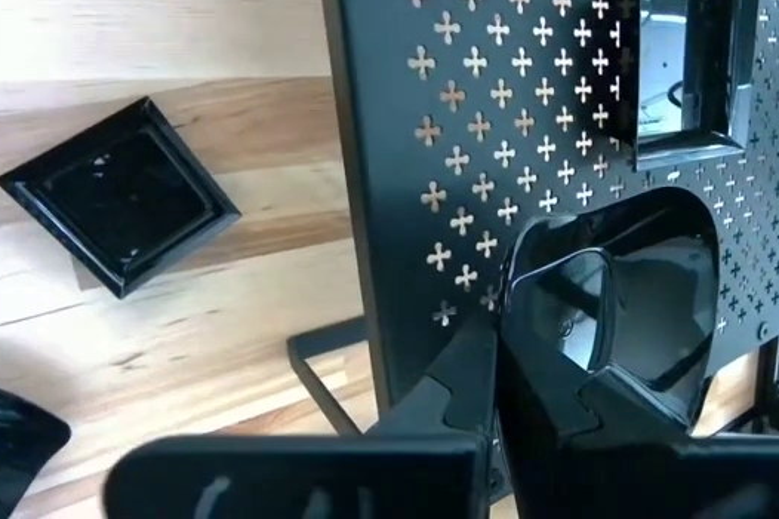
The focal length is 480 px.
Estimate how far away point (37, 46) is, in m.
0.187
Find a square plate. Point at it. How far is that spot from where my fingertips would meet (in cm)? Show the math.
Where the fingertips would meet: at (499, 340), depth ≈ 11.0 cm
Square plate: at (117, 190), depth ≈ 20.6 cm
Ahead = object depth - fingertip depth = 20.6 - 11.0 = 9.6 cm
Right of the fingertips ≈ -15.6 cm
Down from the fingertips ≈ -4.8 cm
Total distance = √(ahead² + right² + down²) = √(9.6² + (-15.6)² + (-4.8)²) = 18.9 cm
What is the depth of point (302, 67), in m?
0.243
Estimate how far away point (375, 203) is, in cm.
11.6
